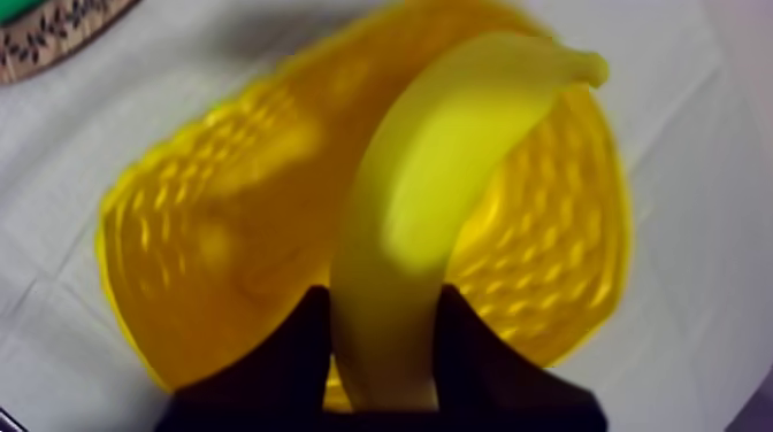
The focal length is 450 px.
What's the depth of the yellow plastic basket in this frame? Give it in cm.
Its depth is about 23.7 centimetres.
